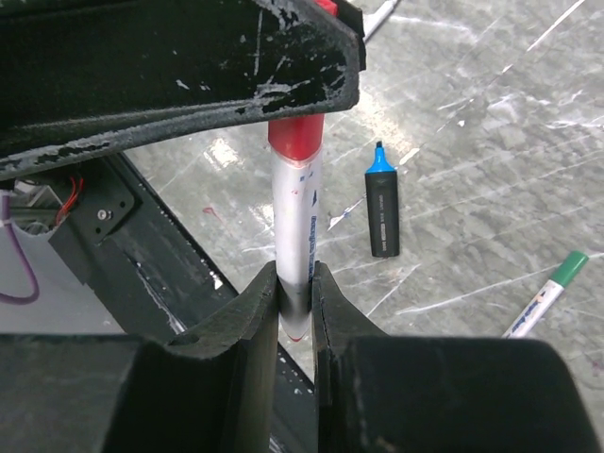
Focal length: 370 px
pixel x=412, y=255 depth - 326 mm
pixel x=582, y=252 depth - 297 mm
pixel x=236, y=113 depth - 68 mm
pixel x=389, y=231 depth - 317 mm
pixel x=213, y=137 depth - 363 mm
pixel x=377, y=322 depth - 334 mm
